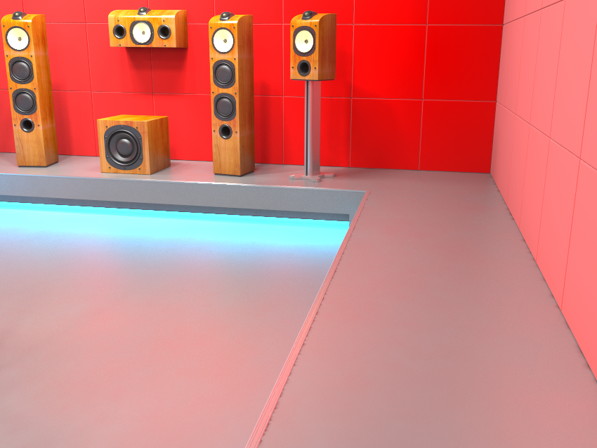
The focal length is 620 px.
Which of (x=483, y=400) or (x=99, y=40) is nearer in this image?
(x=483, y=400)

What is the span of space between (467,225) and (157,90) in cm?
272

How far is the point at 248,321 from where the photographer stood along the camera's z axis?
2525 millimetres

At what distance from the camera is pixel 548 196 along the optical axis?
2310mm

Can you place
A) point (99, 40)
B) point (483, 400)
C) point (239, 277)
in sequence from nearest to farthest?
1. point (483, 400)
2. point (239, 277)
3. point (99, 40)

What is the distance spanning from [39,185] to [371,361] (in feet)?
10.6

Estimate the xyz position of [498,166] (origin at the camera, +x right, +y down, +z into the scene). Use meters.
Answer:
(1.27, -0.37, 3.91)

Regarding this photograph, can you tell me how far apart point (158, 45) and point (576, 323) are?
3.49 metres

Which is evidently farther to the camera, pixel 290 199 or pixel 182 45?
pixel 182 45

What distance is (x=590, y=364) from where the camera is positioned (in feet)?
5.36

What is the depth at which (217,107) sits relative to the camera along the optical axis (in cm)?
410

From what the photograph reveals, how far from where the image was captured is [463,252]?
2.60 meters

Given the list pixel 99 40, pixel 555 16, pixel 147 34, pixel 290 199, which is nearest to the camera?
pixel 555 16

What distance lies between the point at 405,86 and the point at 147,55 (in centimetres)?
191

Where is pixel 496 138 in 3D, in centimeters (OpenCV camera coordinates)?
(132, -57, 412)

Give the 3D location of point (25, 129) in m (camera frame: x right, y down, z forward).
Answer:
(-1.90, -0.66, 4.39)

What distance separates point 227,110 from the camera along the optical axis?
13.4 feet

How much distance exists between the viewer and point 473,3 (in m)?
4.10

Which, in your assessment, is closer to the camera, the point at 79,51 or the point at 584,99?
the point at 584,99

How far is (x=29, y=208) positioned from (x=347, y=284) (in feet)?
9.59

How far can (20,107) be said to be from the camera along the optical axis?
4.34 m

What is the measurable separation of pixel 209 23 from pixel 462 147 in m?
1.91

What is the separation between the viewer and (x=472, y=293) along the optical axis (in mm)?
2159
